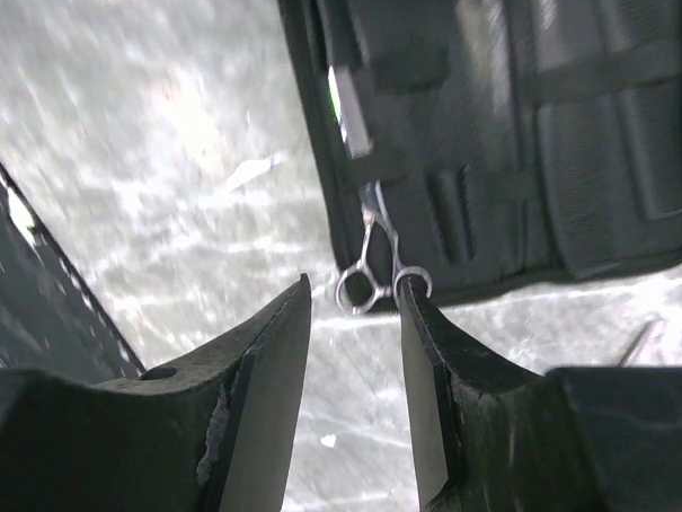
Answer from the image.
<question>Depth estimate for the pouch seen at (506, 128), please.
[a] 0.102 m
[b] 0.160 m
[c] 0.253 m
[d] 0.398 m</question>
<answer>c</answer>
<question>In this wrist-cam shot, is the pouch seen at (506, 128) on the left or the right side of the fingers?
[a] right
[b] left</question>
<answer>a</answer>
